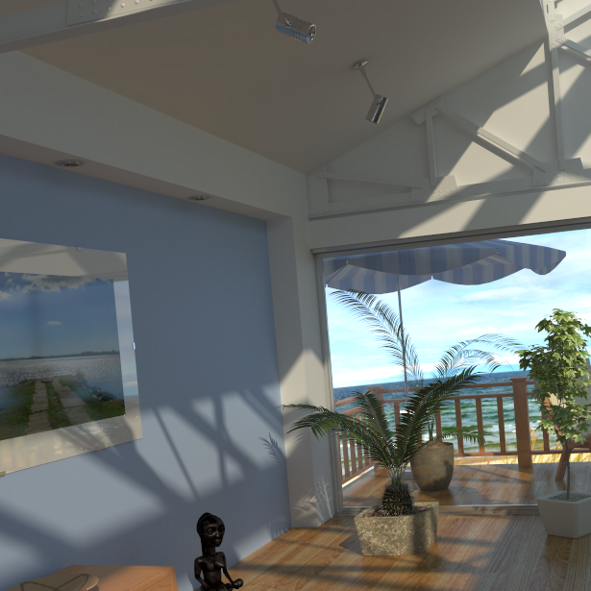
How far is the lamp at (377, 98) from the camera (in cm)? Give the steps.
Edge pixels: (360, 60), (377, 123)
Actual span ≈ 37.5 cm
Span in pixels = √((377 - 360)² + (123 - 60)²) = 65 px
Focal length ≈ 850 px
Depth = focal length · actual span / span in pixels = 850 · 37.5 / 65 = 490.4 cm
